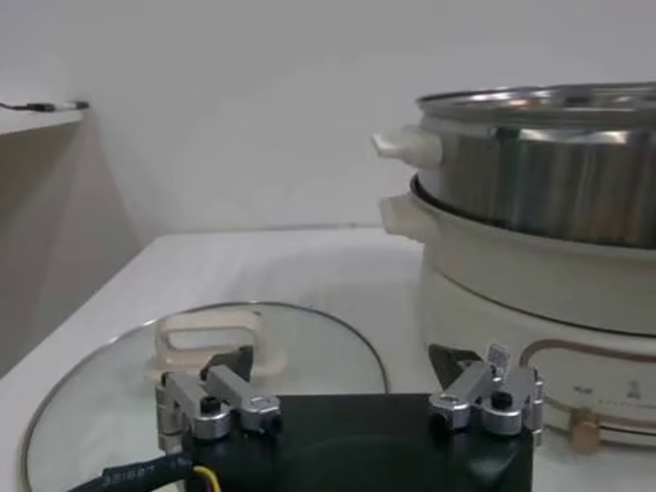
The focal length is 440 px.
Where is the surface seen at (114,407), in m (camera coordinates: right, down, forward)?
(-0.173, 0.130, 0.347)

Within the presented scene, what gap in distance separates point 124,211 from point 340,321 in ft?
1.53

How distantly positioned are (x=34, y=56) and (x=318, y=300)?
568 millimetres

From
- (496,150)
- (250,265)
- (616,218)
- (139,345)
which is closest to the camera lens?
(616,218)

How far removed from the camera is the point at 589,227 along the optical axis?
24.4cm

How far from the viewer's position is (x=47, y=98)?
666mm

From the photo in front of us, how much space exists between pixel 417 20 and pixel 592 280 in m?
0.49

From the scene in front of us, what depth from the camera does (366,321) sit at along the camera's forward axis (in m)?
0.46

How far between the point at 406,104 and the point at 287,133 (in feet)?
0.60

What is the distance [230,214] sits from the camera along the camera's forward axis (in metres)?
0.73

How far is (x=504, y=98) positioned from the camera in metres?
0.44

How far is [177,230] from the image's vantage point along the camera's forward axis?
73.6cm

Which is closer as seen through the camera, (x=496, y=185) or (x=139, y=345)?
(x=496, y=185)

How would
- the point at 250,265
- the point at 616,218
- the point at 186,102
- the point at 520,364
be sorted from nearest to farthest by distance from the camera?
the point at 616,218 < the point at 520,364 < the point at 250,265 < the point at 186,102

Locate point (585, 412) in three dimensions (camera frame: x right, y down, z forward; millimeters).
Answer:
(165, 106, 281)

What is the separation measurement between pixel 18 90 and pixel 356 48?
1.709 feet

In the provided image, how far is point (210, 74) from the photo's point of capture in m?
0.65

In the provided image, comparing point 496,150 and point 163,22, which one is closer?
point 496,150

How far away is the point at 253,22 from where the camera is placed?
2.044 feet

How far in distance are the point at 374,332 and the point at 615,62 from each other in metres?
0.53

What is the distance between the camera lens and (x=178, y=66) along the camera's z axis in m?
0.65

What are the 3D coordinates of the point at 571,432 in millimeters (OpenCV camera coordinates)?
(158, 121, 285)

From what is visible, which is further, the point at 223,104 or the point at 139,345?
the point at 223,104
